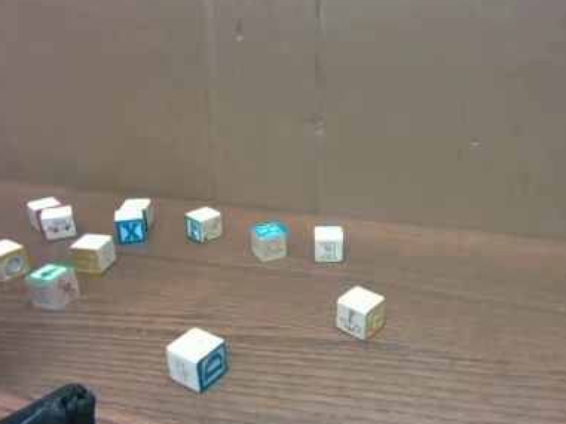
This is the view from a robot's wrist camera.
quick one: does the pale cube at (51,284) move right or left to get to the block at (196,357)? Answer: right
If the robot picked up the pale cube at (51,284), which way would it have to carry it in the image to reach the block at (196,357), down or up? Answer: down
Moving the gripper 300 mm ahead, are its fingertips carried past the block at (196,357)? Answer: Yes.
